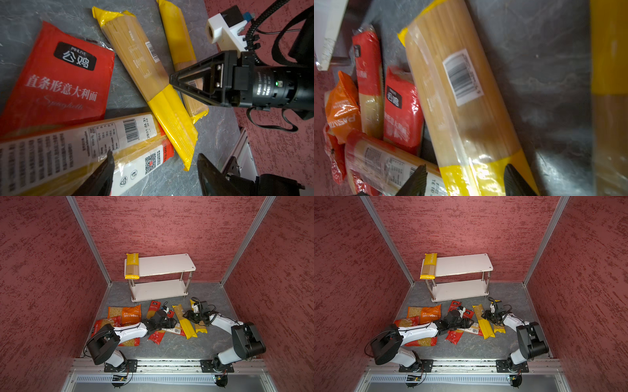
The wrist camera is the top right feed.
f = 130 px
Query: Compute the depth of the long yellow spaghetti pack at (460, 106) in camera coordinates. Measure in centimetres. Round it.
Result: About 11 centimetres.
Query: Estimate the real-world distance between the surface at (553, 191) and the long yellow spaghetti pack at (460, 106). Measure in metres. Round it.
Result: About 0.10 metres.
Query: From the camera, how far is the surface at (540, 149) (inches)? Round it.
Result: About 4 inches.
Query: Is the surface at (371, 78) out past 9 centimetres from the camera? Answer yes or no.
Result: Yes.
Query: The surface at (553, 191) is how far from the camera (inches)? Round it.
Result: About 4 inches.
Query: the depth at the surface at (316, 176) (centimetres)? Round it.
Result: About 50 centimetres.
